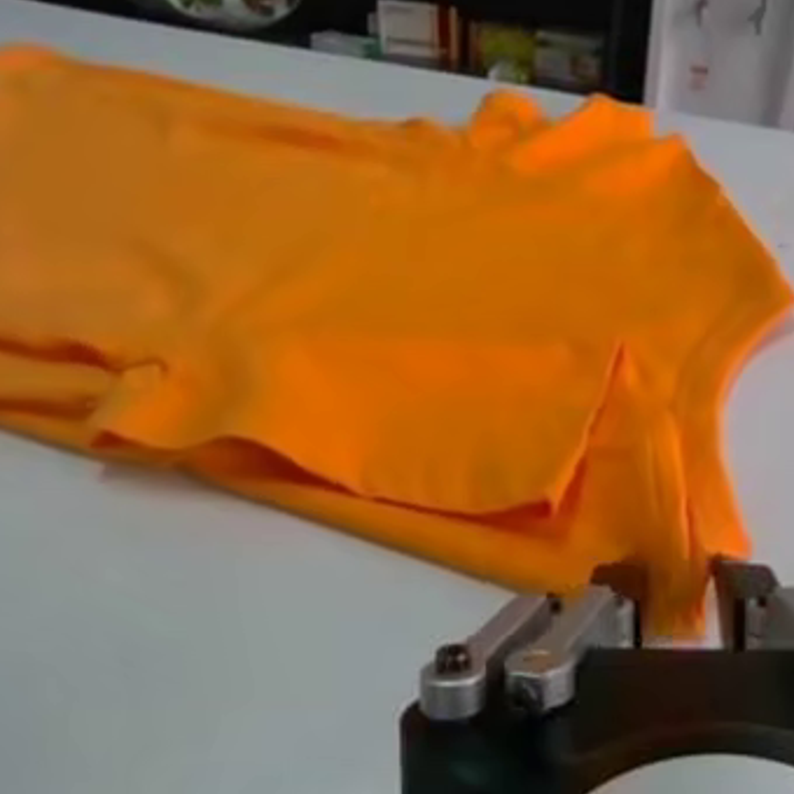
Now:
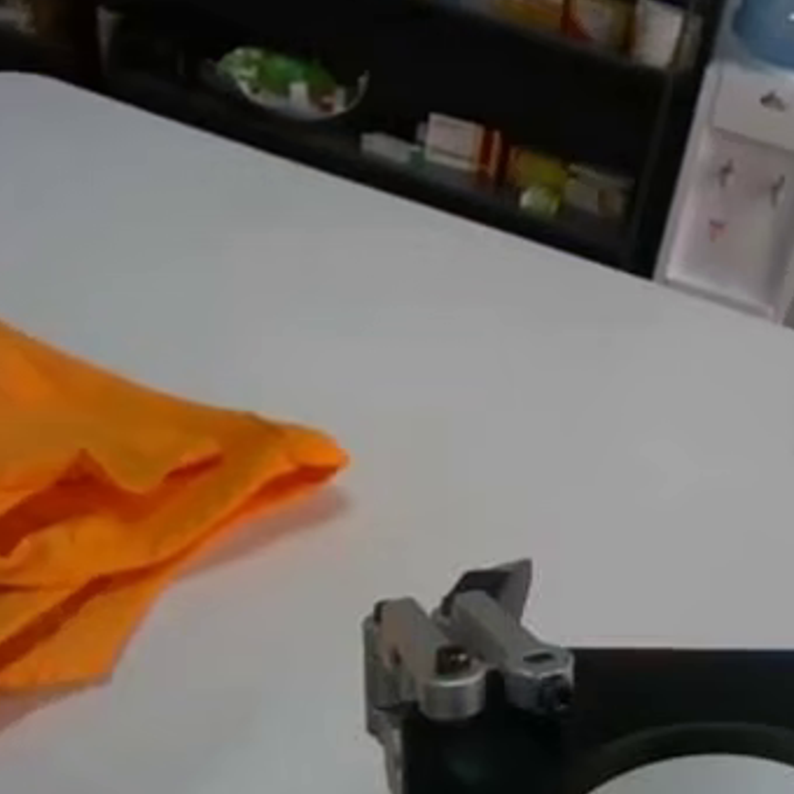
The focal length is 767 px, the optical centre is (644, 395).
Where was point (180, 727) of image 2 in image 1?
out of view
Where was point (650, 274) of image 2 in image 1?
hidden
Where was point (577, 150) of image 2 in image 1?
[541, 15]
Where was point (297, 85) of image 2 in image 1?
out of view
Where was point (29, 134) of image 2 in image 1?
out of view
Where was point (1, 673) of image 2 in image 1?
out of view
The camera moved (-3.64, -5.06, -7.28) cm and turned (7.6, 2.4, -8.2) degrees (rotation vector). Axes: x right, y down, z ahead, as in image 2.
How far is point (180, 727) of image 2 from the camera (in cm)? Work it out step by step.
Match in image 1: out of view, so can't triangulate
Depth: about 25.5 cm
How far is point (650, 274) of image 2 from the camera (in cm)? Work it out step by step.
Match in image 1: hidden, so can't triangulate
Depth: about 182.4 cm
